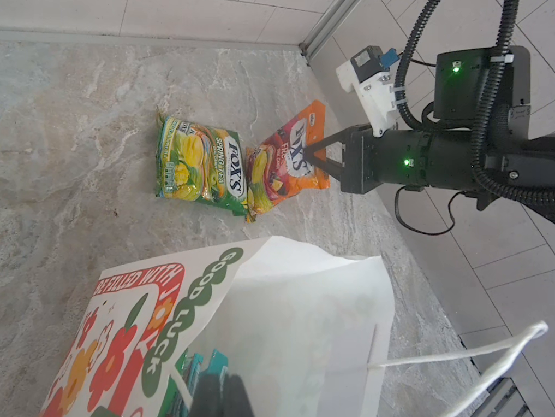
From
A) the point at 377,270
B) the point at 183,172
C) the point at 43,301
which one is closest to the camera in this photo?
the point at 377,270

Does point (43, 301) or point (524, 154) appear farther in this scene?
point (43, 301)

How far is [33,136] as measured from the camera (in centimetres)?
41.3

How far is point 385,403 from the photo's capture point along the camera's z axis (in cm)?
56.6

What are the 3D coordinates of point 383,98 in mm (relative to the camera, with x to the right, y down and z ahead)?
(111, -113, 417)

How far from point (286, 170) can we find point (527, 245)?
0.441m

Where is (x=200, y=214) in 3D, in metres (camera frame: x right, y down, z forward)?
(-0.113, 0.008, 0.510)

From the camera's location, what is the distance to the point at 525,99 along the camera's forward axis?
368 mm

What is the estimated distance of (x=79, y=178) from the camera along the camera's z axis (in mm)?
428

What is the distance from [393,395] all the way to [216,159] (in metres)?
0.408

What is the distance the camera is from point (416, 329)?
2.177 feet

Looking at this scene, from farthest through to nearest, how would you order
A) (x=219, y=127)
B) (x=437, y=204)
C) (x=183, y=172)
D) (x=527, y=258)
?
1. (x=437, y=204)
2. (x=527, y=258)
3. (x=219, y=127)
4. (x=183, y=172)

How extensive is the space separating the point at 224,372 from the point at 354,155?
304mm

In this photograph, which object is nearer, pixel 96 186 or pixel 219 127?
pixel 96 186

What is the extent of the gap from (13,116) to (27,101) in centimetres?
2.8

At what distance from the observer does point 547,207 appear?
331 millimetres

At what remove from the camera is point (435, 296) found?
72.8cm

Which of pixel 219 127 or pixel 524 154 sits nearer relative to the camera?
pixel 524 154

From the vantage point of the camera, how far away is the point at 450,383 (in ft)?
2.155

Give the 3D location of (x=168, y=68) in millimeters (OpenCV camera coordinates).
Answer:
(-189, -224, 588)

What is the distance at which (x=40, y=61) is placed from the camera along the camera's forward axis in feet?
1.501

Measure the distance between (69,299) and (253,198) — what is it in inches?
11.15

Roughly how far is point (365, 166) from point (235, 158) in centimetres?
21.1
